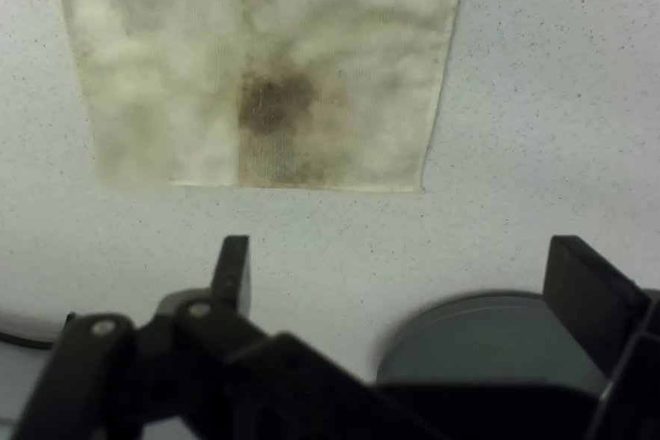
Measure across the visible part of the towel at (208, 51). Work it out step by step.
Physical span ≈ 29.5 cm
Opposite edges: (71, 51), (448, 51)
Span in pixels = 448 − 71 = 377 px
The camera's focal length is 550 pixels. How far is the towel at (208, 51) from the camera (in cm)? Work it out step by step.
Distance = focal length × physical span ÷ span in pixels = 550 × 29.5 ÷ 377 = 43.0 cm
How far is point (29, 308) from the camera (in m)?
0.645
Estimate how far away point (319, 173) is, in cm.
49.2
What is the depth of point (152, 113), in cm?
47.2
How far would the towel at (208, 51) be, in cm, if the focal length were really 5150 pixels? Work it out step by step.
Distance = focal length × physical span ÷ span in pixels = 5150 × 29.5 ÷ 377 = 403.0 cm
